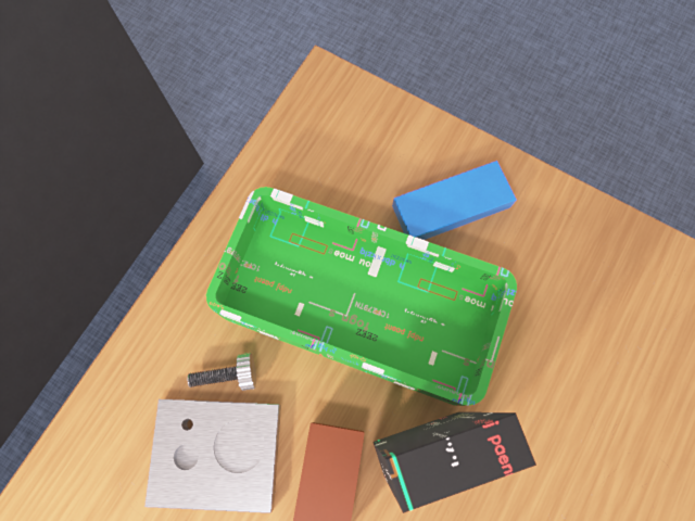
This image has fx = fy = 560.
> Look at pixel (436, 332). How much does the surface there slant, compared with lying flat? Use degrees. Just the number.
0
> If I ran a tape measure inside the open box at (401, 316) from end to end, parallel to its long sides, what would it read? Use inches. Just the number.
8.4
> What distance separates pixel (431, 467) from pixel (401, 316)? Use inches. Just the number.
7.4
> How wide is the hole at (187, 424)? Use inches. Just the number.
0.4
